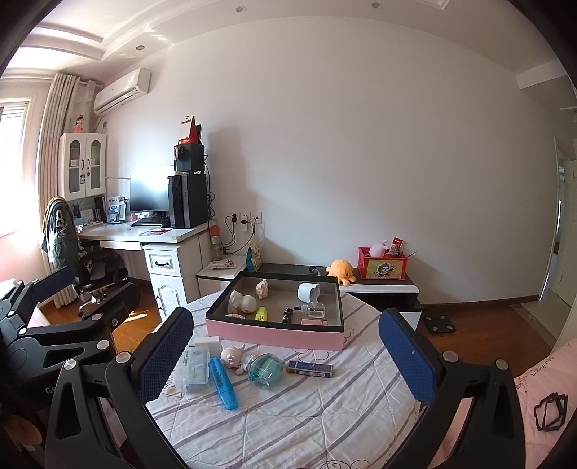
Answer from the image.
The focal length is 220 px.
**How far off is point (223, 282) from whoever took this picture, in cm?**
140.4 cm

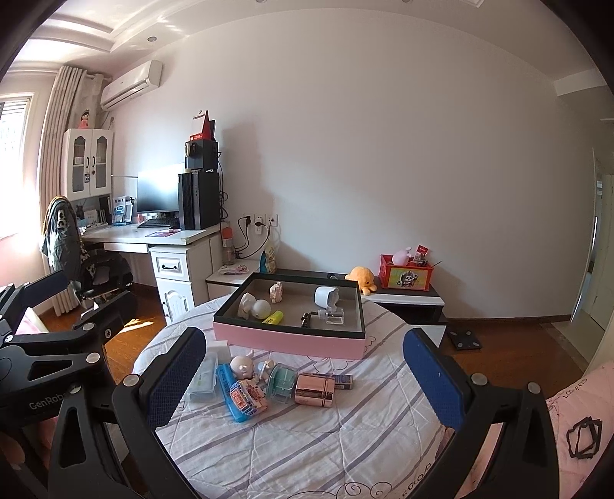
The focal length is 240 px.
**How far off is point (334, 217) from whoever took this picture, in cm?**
157.2 cm

